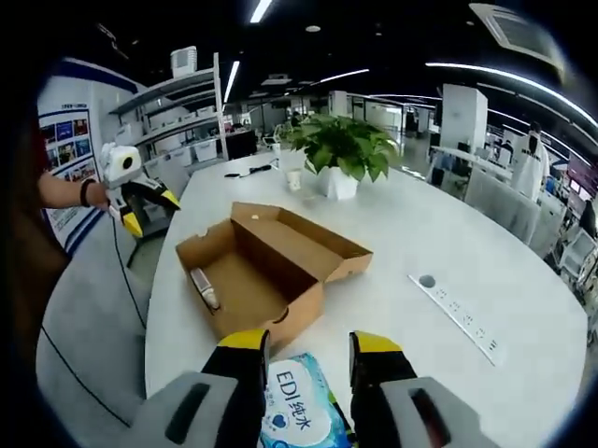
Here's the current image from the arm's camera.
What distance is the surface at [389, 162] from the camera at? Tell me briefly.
Approximately 54.5 centimetres.
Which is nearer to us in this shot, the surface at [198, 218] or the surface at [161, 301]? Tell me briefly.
The surface at [161, 301], it seems.
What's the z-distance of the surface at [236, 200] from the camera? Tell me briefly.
75.2 centimetres or so.
